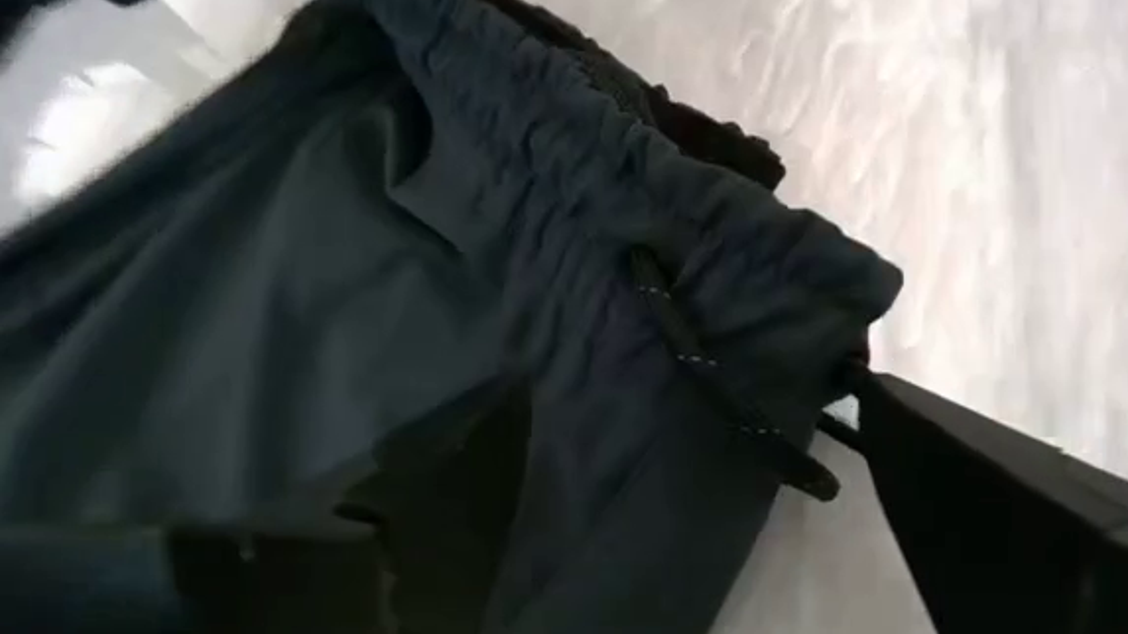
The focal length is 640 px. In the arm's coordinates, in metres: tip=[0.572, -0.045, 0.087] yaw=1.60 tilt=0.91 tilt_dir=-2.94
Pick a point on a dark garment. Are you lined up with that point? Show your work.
Dark garment: at (325, 310)
Where the gripper would land if lowered straight down: (726, 482)
Offset right in the image ~ -0.126 m
Offset up in the image ~ 0.061 m
Image right, in the arm's axes = (cos(yaw), sin(yaw)) = (cos(1.60), sin(1.60)) = (-0.029, 1.000)
Image up, in the arm's axes = (-sin(yaw), cos(yaw)) = (-1.000, -0.029)
Move = offset right * image right + offset up * image up = -0.126 * (-0.029, 1.000) + 0.061 * (-1.000, -0.029) = (-0.057, -0.128) m
Target = tip + move = (0.572, -0.045) + (-0.057, -0.128) = (0.515, -0.173) m
Length of the move = sqrt((-0.057)**2 + (-0.128)**2) = 0.140 m
Lined up (within 0.02 m)? 0.140 >= 0.02, so no
